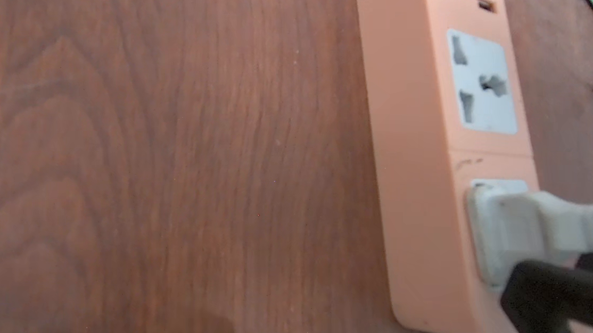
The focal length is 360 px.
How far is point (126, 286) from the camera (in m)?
0.089
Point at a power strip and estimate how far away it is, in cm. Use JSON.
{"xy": [450, 135], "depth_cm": 11.1}
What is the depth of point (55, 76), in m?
0.091
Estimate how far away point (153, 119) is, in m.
0.100
